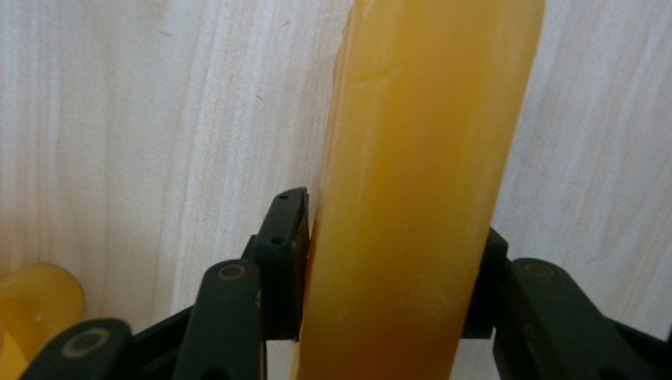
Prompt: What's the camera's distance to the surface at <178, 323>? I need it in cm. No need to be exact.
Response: The surface at <178, 323> sits about 7 cm away.

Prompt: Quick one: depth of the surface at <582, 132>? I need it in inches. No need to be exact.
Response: 5 in or so.

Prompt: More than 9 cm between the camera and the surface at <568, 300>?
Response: No.

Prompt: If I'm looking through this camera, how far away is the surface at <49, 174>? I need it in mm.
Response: Depth: 121 mm.

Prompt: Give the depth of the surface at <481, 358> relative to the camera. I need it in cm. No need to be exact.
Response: The surface at <481, 358> sits about 14 cm away.

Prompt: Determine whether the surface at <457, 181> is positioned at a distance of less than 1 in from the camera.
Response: No.

